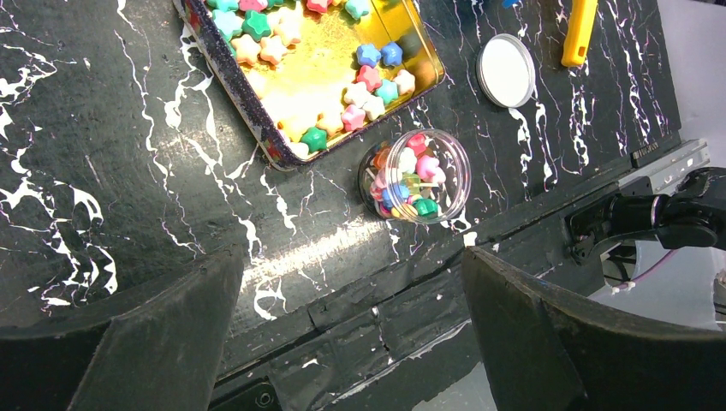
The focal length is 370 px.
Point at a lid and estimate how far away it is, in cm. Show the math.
Pixel: (505, 64)
Edges: (505, 34), (505, 107)
Size in the image = 107 - 34 = 73 px
Physical size ~ 9.0 cm
Distance from the camera = focal length * physical size / size in the image = 370 * 9.0 / 73 = 45.6 cm
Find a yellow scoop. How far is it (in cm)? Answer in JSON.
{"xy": [575, 44], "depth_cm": 46.4}
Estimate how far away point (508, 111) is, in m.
0.443
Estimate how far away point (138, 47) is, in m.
0.276
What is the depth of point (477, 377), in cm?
41.3
